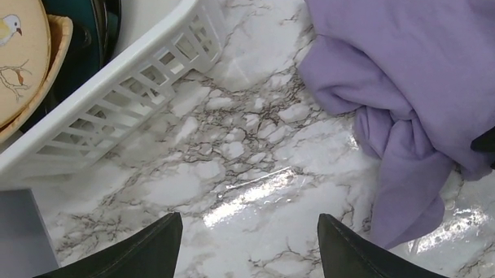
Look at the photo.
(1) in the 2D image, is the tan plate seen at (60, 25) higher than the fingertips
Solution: Yes
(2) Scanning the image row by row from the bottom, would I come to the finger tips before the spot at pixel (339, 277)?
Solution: No
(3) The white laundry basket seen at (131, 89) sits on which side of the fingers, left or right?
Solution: Left
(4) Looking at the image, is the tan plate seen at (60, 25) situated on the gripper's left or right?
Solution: Left
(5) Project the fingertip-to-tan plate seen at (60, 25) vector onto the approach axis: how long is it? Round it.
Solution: 0.24 metres
